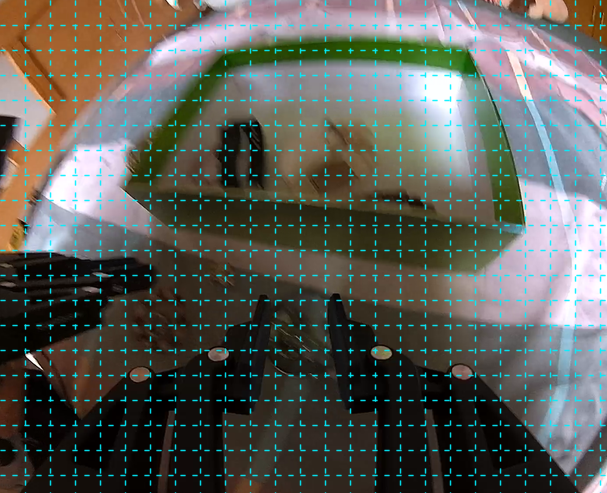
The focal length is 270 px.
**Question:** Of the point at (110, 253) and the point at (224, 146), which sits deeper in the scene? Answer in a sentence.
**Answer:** Comparing the point at (110, 253) with the point at (224, 146), the object at greater depth is the point at (110, 253).

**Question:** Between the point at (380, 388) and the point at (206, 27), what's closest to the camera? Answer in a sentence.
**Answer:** Comparing the point at (380, 388) and the point at (206, 27), the smaller distance from the camera belongs to the point at (380, 388).

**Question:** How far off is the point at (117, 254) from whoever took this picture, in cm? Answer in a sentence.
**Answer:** The camera's distance to the point at (117, 254) comes out to 24.6 centimeters.

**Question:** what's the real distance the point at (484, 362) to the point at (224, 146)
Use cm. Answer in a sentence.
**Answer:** Measured in 3D, the distance from the point at (484, 362) to the point at (224, 146) is 24.8 centimeters.

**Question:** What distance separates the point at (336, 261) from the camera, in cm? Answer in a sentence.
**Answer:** In this image, the depth of the point at (336, 261) is roughly 19.7 centimeters.

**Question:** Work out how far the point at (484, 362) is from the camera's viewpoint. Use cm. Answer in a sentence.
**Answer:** The point at (484, 362) appears at a camera distance of 14.3 centimeters.

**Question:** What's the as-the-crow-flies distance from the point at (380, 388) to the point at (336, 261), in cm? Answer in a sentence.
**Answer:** A string stretched from the point at (380, 388) to the point at (336, 261) would measure 13.3 centimeters.

